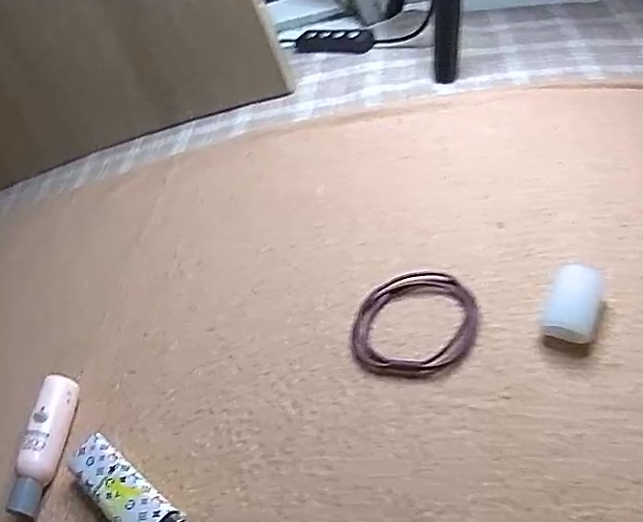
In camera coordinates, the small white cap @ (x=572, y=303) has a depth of 212 mm.
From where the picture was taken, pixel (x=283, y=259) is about 297 mm away.
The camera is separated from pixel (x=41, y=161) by 498 mm.
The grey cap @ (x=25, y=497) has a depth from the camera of 230 mm.
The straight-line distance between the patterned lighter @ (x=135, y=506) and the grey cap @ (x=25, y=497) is 65 mm.
